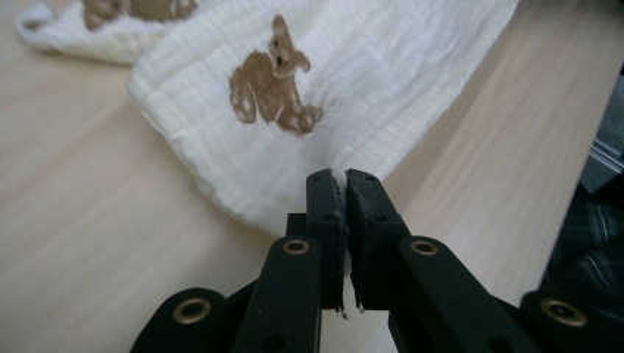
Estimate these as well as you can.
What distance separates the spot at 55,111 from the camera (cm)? 16.6 centimeters
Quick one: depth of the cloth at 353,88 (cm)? 18.5 centimeters
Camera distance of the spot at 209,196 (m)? 0.148 meters
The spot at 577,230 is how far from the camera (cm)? 26.2 centimeters
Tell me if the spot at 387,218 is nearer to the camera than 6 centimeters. Nope
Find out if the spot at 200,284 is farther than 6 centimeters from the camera Yep
